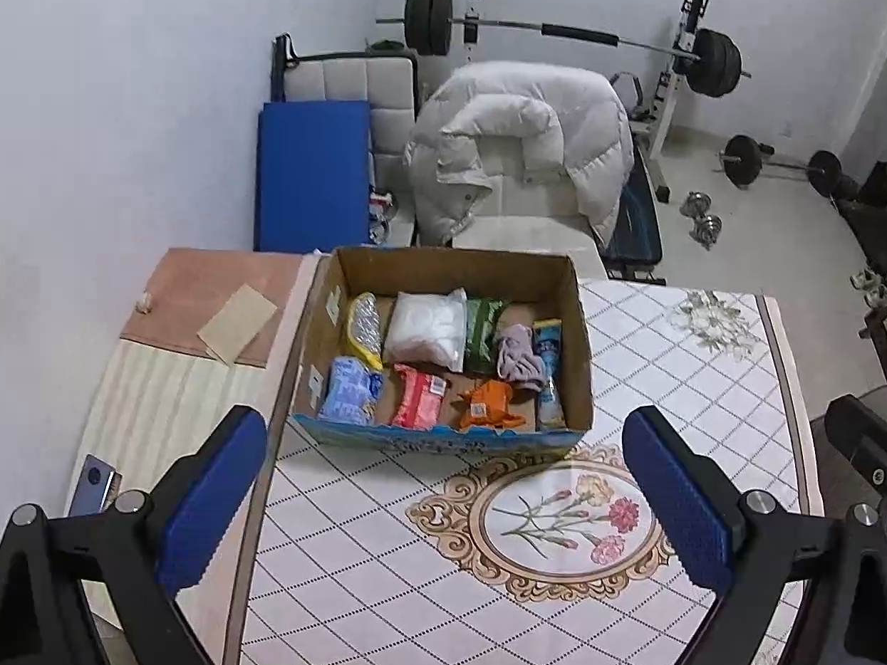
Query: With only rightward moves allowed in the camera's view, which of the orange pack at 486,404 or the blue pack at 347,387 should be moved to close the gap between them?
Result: The blue pack
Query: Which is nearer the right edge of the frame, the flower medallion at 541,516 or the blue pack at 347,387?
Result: The flower medallion
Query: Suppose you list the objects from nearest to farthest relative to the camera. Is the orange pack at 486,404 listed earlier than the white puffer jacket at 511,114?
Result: Yes
